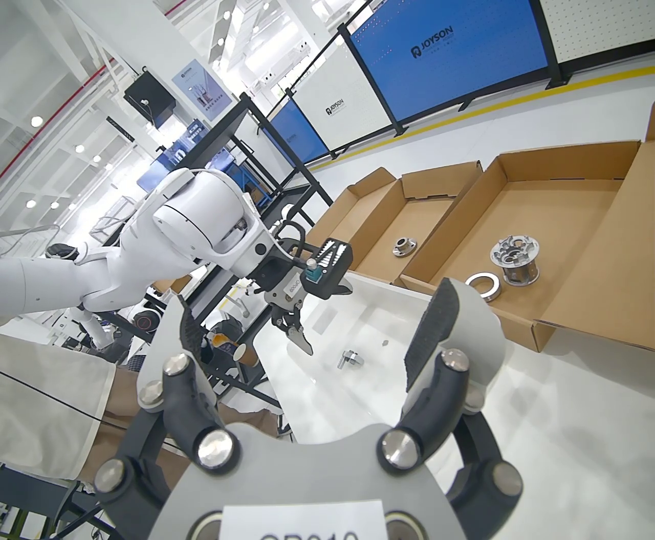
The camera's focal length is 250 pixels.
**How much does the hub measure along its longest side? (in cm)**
~7.4 cm

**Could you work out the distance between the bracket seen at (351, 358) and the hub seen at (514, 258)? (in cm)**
~30.2 cm

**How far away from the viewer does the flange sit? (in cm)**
~55.1 cm

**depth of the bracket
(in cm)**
~44.9 cm

